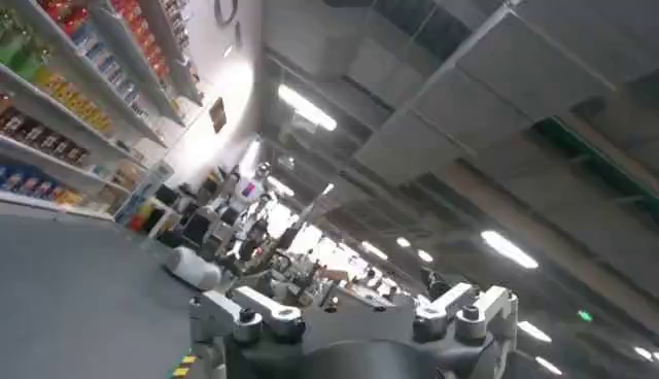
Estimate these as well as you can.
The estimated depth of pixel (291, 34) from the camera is 5.72 meters.
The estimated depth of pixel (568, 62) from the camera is 2.84 meters.
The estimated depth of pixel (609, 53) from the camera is 2.62 meters.
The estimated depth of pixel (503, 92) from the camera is 3.52 meters.
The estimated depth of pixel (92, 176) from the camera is 3.36 meters.
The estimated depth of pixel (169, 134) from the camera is 4.81 meters.
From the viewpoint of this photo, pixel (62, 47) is 2.09 meters away.
